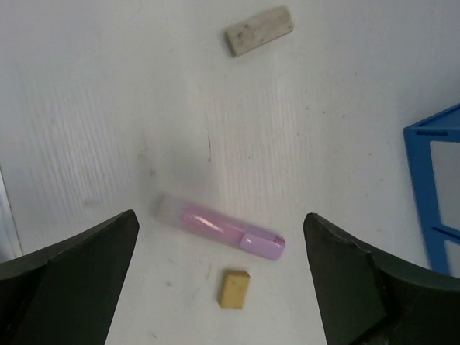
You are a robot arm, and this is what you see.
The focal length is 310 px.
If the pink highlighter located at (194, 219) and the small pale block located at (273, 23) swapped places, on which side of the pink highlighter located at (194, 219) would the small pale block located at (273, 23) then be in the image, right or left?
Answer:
Left.
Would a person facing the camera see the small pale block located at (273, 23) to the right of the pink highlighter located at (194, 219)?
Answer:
No.
